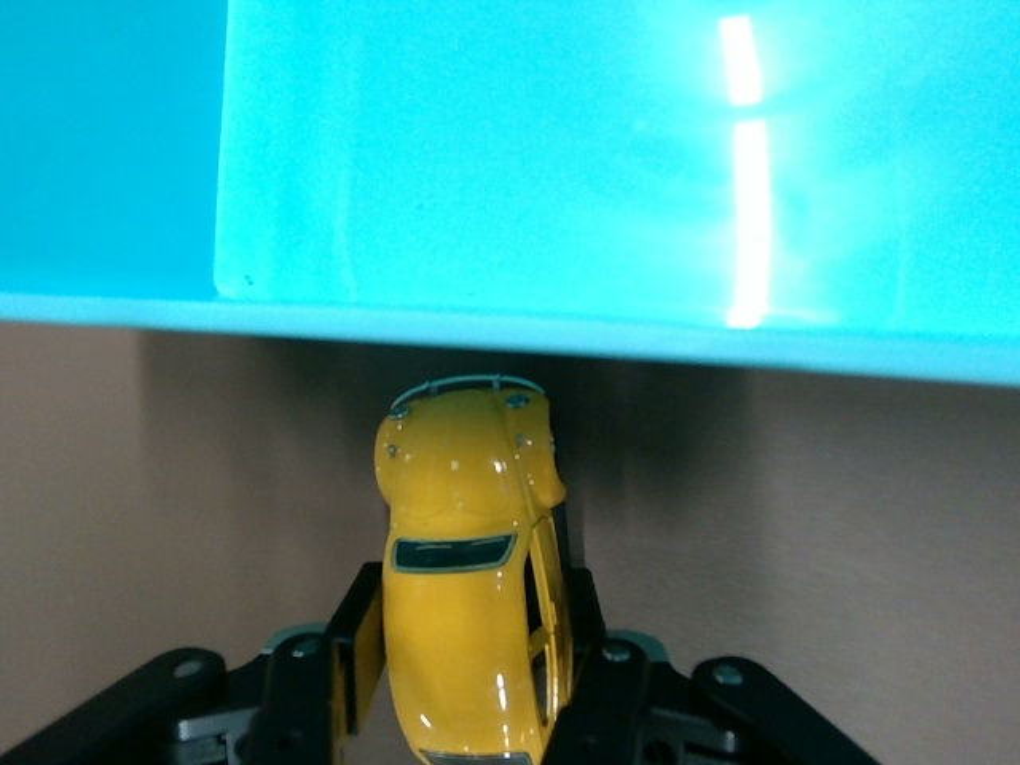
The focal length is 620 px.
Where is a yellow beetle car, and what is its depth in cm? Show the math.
Pixel: (475, 622)
Edges: (382, 576), (562, 567)
Apparent size = sqrt((562 - 382)^2 + (576 - 567)^2) = 180 px
True size ≈ 4.1 cm
Depth = focal length * true size / apparent size = 620 * 4.1 / 180 = 14.1 cm
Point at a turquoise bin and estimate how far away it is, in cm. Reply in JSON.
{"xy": [770, 182], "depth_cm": 16.0}
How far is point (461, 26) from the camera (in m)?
0.176
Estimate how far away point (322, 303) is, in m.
0.184
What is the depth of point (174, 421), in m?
0.199
